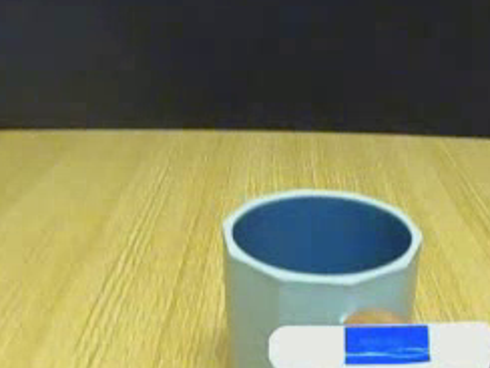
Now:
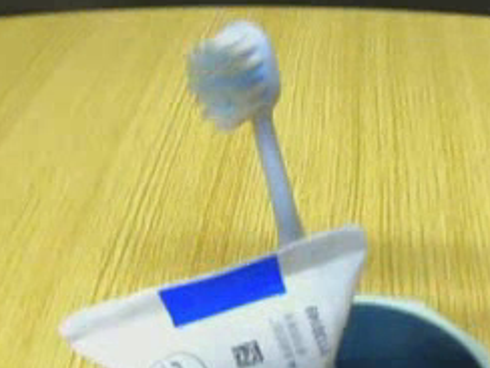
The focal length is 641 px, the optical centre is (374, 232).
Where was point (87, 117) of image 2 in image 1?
[84, 193]
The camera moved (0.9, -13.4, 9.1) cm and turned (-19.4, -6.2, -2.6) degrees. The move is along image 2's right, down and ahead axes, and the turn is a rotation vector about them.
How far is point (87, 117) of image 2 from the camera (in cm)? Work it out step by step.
Same point in image 1: (84, 193)
Lens distortion: too large to triangulate
Depth ~ 41.7 cm
